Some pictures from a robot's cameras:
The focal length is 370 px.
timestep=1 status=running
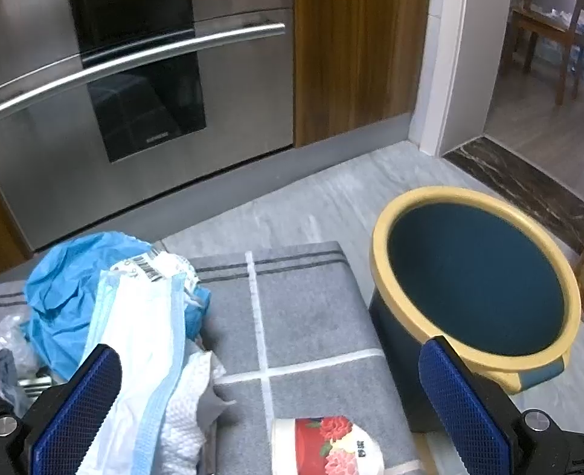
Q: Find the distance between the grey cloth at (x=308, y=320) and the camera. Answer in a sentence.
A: Relative to the camera, the grey cloth at (x=308, y=320) sits at a depth of 0.353 m.
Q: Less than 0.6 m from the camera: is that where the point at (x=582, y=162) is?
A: No.
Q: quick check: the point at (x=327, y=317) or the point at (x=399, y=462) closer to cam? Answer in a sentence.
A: Looking at the point at (x=327, y=317) and the point at (x=399, y=462), what sits nearer the lens is the point at (x=399, y=462).
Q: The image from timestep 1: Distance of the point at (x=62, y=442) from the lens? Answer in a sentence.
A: Measured from the camera, the point at (x=62, y=442) is 0.064 m away.
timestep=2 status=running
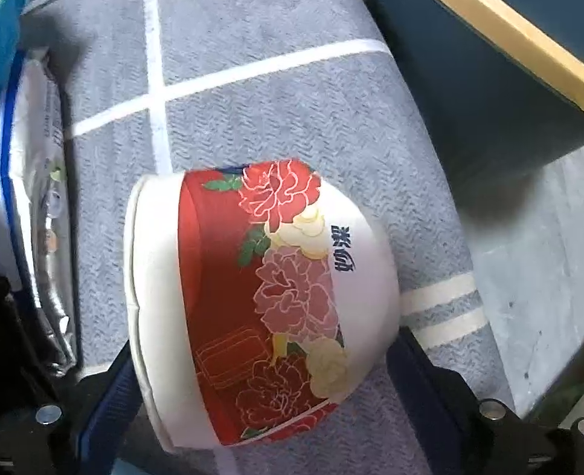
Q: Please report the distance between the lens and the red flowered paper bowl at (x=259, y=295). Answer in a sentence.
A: The camera depth at the red flowered paper bowl at (x=259, y=295) is 0.105 m.
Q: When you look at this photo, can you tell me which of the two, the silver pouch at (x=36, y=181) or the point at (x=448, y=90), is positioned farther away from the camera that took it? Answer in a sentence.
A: Comparing the point at (x=448, y=90) and the silver pouch at (x=36, y=181), the more distant object is the point at (x=448, y=90).
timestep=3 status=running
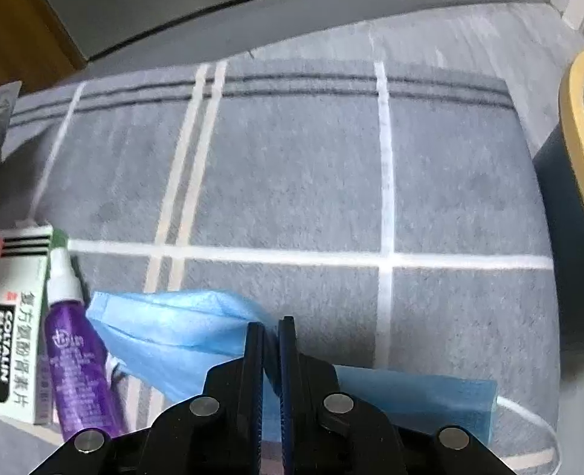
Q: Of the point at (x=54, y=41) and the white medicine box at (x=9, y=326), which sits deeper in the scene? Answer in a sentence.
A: Of the point at (x=54, y=41) and the white medicine box at (x=9, y=326), the more remote from the camera is the point at (x=54, y=41).
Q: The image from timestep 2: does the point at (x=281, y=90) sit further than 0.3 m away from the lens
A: No.
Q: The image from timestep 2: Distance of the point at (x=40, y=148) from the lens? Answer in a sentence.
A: The z-distance from the camera to the point at (x=40, y=148) is 0.125 m.
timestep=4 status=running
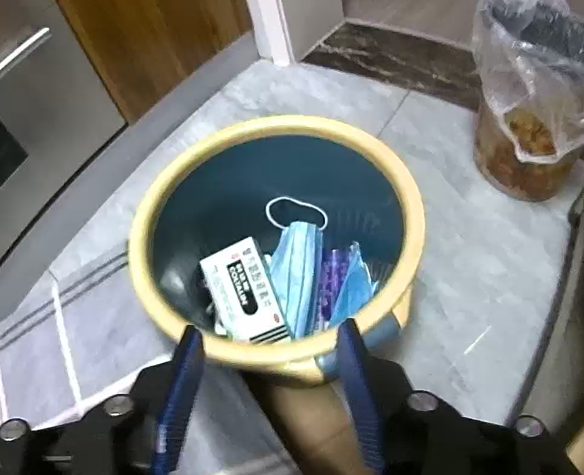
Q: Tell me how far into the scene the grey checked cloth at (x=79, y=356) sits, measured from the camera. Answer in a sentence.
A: The z-distance from the camera to the grey checked cloth at (x=79, y=356) is 0.306 m.
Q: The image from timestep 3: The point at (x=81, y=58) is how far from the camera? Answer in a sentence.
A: From where the picture was taken, the point at (x=81, y=58) is about 0.456 m away.
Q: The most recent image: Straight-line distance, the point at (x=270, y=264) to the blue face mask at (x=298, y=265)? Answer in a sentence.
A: distance from the point at (x=270, y=264) to the blue face mask at (x=298, y=265) is roughly 0.036 m
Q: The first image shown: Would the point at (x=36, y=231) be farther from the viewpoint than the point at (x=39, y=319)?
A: Yes.
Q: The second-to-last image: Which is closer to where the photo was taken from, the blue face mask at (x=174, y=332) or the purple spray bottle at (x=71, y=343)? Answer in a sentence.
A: When the blue face mask at (x=174, y=332) and the purple spray bottle at (x=71, y=343) are compared by distance to the camera, the closer is the blue face mask.
